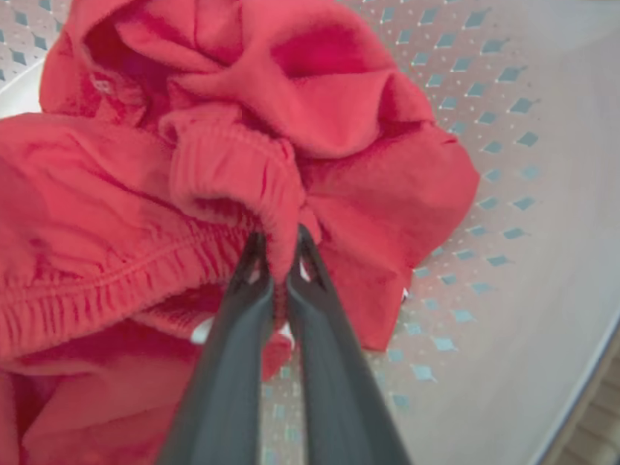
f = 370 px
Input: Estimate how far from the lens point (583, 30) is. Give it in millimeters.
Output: 107 millimeters.
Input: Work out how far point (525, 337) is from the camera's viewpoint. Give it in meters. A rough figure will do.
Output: 0.11 meters.
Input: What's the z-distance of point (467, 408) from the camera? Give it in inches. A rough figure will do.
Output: 4 inches.
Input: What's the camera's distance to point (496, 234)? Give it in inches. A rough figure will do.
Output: 5 inches.
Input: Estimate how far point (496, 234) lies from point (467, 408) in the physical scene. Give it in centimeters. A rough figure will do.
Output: 6 centimeters.
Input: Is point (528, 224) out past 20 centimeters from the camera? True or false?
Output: False.
